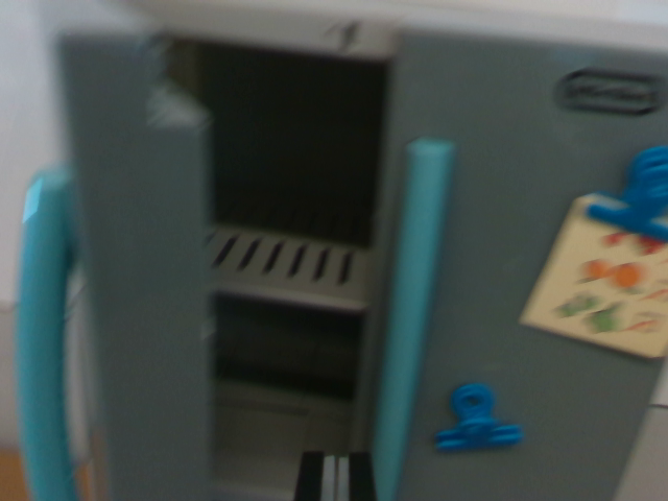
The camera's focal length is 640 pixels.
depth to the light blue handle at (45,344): 0.246 m.
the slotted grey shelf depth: 0.459 m.
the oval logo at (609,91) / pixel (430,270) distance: 0.116 m.
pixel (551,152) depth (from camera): 0.307 m.
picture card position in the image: (606,282)
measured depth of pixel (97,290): 0.232 m.
